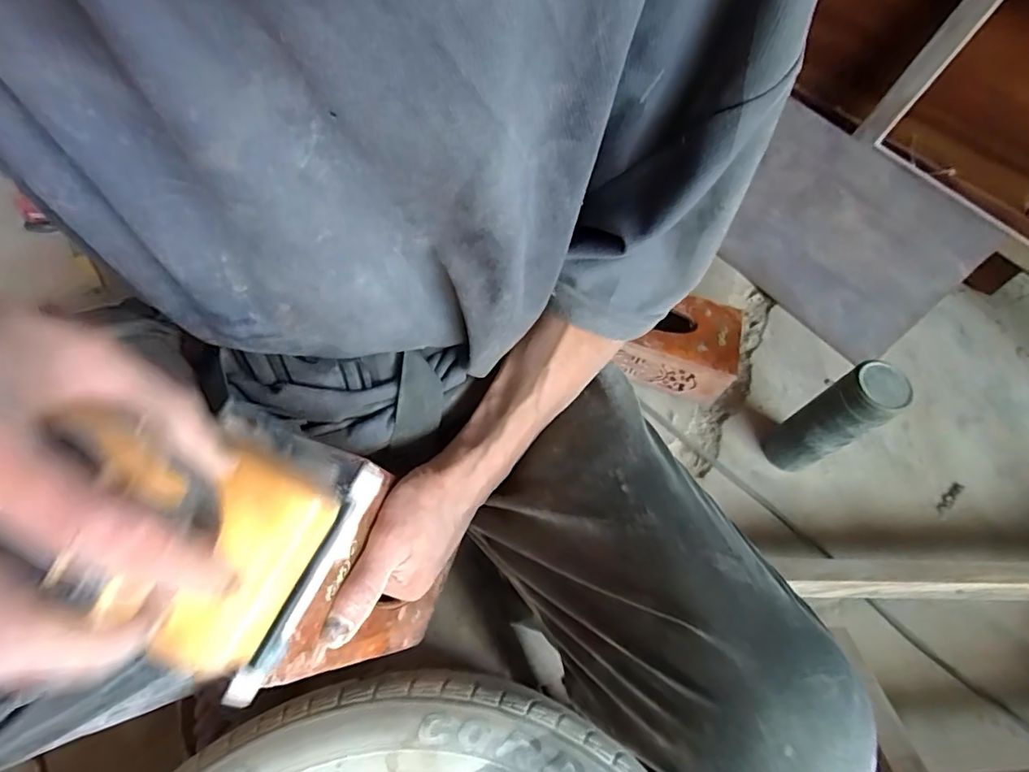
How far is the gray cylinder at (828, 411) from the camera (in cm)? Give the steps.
Endpoints: (774, 466), (902, 372)
Physical size ≈ 20.7 cm
Size in the image = √((902 - 774)² + (466 - 372)²) = 159 px
Focal length ≈ 530 px
Distance from the camera = focal length · physical size / size in the image = 530 · 20.7 / 159 = 69.0 cm
